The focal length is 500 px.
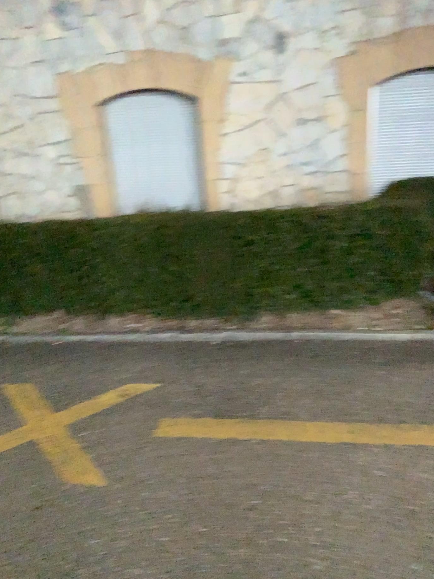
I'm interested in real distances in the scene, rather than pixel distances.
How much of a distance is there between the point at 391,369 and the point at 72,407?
177cm

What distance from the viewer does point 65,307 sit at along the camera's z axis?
12.0ft

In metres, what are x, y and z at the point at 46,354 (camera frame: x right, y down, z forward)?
(-1.14, 0.44, 3.37)

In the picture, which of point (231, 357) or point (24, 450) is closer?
point (24, 450)

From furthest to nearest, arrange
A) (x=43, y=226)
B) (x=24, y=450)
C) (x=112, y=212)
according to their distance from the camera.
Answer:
(x=112, y=212), (x=43, y=226), (x=24, y=450)

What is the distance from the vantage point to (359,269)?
3152mm

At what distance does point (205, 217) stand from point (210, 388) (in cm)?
112

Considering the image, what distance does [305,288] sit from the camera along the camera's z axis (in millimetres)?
3269

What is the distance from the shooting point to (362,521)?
185cm

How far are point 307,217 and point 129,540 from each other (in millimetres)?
2062

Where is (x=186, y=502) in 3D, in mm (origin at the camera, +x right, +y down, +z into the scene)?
(-122, 847, 2019)

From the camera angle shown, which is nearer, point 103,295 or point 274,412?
point 274,412

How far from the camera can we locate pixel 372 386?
8.76ft

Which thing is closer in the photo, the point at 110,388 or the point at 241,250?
the point at 110,388

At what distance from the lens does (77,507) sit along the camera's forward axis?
2.06 metres

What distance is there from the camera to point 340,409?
2.49 m

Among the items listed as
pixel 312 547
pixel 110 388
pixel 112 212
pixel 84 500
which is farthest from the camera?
pixel 112 212

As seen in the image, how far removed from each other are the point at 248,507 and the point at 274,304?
1.59 m

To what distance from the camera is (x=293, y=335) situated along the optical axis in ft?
10.8

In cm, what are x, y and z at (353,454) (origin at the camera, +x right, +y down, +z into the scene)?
(59, 71, 219)

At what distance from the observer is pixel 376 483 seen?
6.62 ft

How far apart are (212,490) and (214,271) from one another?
1575 mm

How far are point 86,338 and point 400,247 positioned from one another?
7.11ft
